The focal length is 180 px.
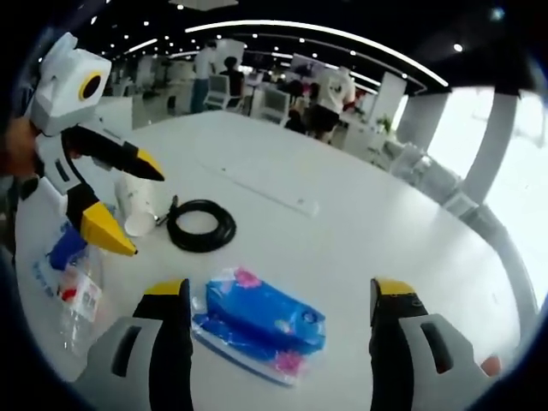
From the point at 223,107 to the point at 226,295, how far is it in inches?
109.78

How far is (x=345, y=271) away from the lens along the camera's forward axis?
26.8 centimetres

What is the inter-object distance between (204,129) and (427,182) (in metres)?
2.329

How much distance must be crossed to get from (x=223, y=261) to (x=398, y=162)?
240.3cm

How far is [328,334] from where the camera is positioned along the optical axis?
0.177 m

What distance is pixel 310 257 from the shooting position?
0.278m

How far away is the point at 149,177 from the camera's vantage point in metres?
0.173

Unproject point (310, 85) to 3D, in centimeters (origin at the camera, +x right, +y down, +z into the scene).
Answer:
(54.2, -195.5, 254.8)

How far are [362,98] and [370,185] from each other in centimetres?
533.0

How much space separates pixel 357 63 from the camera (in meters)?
3.791

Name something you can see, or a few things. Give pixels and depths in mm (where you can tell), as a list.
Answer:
- blue tissue pack (261, 325): 146 mm
- white tabletop (360, 231): 361 mm
- white paper cup (137, 205): 198 mm
- clear plastic bottle (77, 304)
- black cable coil (201, 225)

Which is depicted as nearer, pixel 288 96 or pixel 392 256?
pixel 392 256

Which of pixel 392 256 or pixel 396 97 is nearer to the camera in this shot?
pixel 392 256

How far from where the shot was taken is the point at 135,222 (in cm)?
19.9

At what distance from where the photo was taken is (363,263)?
290 millimetres

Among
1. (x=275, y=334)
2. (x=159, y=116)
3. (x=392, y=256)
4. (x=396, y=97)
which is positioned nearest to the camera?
(x=275, y=334)

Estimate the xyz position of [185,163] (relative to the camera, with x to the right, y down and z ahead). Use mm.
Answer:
(-234, -96, 410)

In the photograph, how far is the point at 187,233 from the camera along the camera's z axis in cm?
24.3
